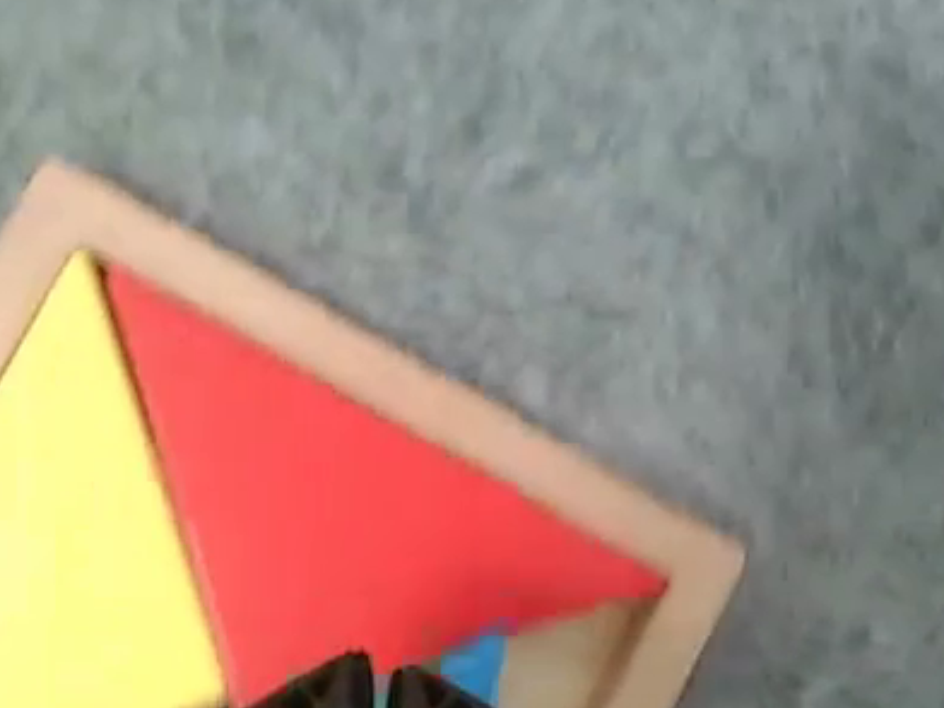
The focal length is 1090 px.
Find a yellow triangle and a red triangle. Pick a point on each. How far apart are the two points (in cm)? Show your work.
Yellow triangle: pixel (32, 629), depth: about 15.7 cm
Red triangle: pixel (340, 533), depth: about 16.3 cm
Gap in the image plane: about 4.6 cm
Depth gap = 16.3 - 15.7 = 0.6 cm
Distance = sqrt(gap in the image plane^2 + depth gap^2) = sqrt(4.6^2 + 0.6^2) = 4.6 cm
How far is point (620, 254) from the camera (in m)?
0.18
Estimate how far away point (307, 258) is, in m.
0.17
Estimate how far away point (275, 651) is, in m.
0.16
